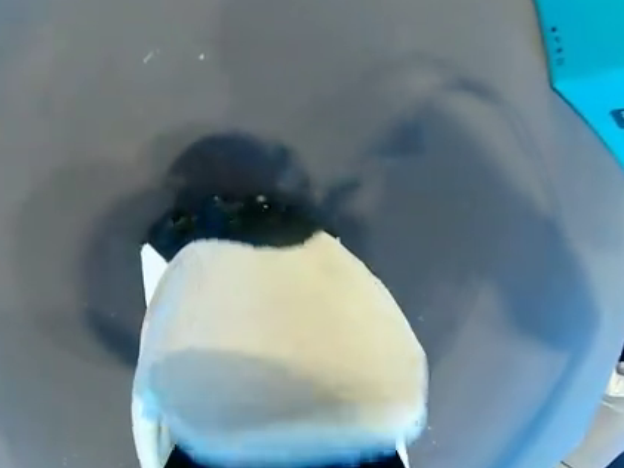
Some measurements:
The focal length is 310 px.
point <411, 178> distance to camera	0.17 metres
point <427, 243> distance to camera	0.18 metres
point <466, 104> distance to camera	0.18 metres
